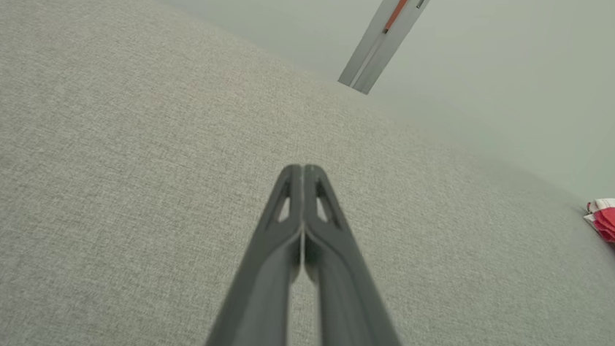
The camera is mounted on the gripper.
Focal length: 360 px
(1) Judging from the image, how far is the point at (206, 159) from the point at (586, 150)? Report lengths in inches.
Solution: Roughly 40.3 inches.
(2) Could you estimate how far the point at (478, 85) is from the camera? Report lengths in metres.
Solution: Its depth is about 0.816 metres.
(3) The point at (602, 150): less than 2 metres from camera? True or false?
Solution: true
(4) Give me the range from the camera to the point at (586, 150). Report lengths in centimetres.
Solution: Looks like 91.6 centimetres.
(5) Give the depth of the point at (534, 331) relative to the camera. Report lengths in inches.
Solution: It's 11.3 inches away.
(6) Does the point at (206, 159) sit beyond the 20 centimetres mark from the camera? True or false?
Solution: true
